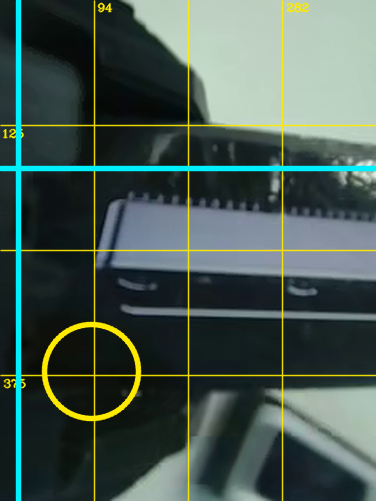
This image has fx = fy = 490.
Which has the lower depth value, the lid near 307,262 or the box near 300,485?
lid
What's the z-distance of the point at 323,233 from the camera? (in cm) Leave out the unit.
10.3
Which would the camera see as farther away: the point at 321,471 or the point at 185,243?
point at 321,471
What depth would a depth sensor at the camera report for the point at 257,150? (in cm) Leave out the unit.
9.9
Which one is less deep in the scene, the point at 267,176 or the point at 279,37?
point at 267,176
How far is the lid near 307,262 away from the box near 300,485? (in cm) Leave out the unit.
15.6
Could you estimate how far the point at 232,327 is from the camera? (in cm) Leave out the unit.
9.7
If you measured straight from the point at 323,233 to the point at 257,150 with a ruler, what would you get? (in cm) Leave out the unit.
2.2
